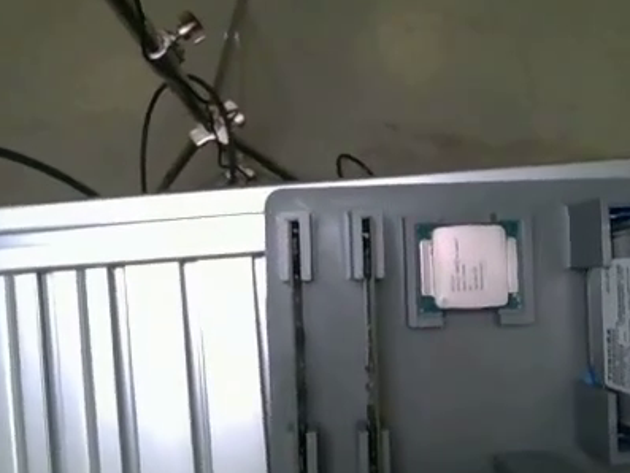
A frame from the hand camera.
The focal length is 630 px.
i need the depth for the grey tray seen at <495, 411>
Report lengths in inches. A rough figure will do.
Roughly 13 in from the viewpoint.
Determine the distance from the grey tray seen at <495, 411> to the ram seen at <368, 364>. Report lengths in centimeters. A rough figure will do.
I'd say 7 cm.
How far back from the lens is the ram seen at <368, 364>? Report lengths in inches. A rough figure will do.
It's about 13 in away.
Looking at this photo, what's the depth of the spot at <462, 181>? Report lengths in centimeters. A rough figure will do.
Its depth is about 34 cm.
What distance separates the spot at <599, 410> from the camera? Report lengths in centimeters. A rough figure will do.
It's 30 cm away.
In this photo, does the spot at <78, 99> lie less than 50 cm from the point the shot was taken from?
No
